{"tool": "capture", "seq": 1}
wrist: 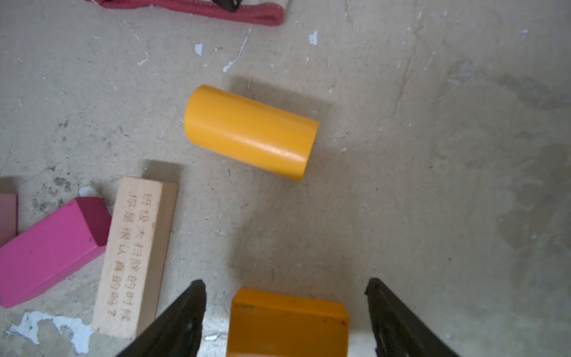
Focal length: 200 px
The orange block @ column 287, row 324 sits 1.7 cm from the gripper's fingertips.
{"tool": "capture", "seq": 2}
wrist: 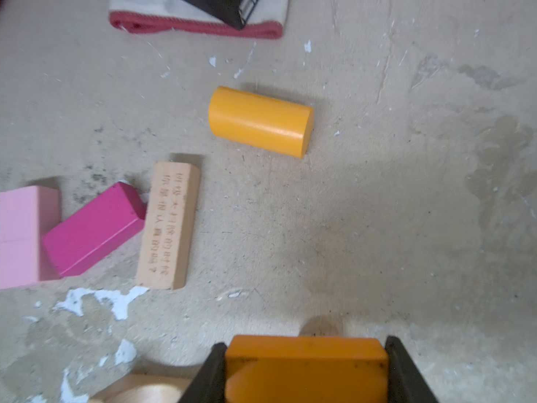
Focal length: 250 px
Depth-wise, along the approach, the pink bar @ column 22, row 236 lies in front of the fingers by 7.7 cm.
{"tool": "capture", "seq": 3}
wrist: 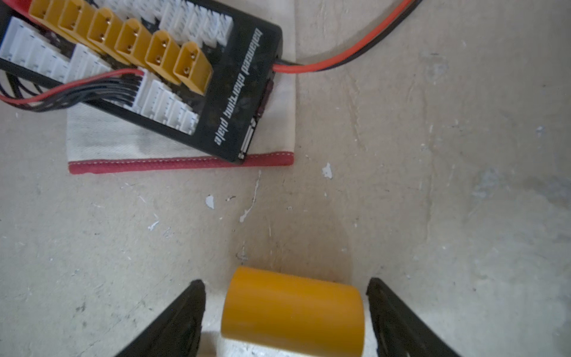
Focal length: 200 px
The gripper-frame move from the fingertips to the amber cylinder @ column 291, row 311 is 0.4 cm right, 0.4 cm down and 0.6 cm back.
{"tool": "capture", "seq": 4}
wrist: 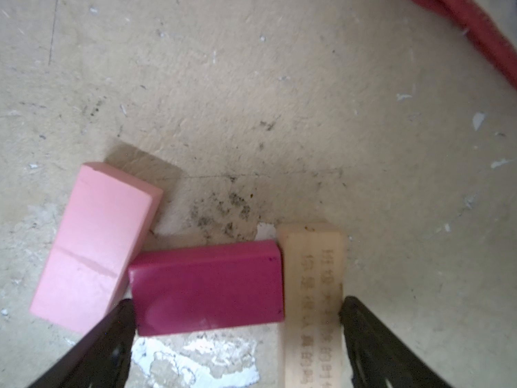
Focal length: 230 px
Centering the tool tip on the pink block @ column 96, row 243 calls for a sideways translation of 5.3 cm left.
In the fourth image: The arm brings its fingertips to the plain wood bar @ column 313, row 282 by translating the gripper 3.3 cm right, 1.0 cm up and 0.6 cm forward.
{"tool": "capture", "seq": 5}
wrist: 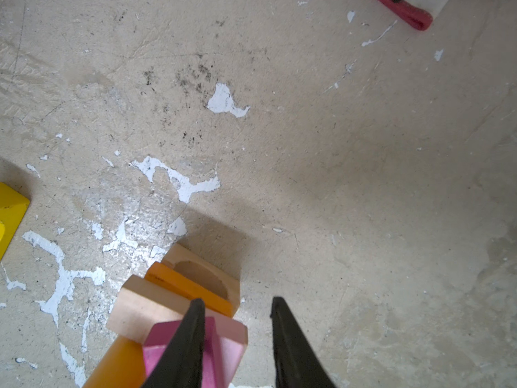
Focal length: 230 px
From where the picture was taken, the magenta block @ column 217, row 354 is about 9.9 cm away.
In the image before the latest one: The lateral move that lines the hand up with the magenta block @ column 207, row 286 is 1.1 cm left.
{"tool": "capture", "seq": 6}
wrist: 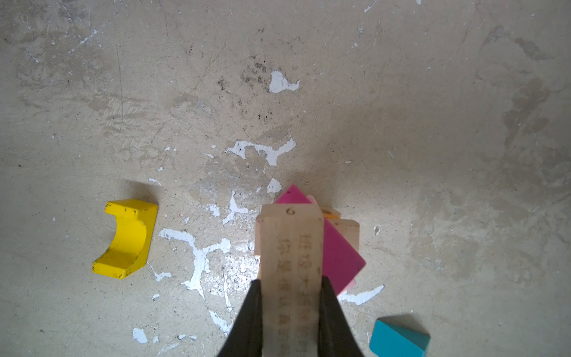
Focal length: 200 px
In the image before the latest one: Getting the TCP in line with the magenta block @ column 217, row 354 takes 0.7 cm left and 1.9 cm down.
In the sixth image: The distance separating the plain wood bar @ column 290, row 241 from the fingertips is 3.2 cm.
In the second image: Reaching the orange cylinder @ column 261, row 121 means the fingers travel 2.0 cm left, 6.9 cm up and 9.4 cm forward.
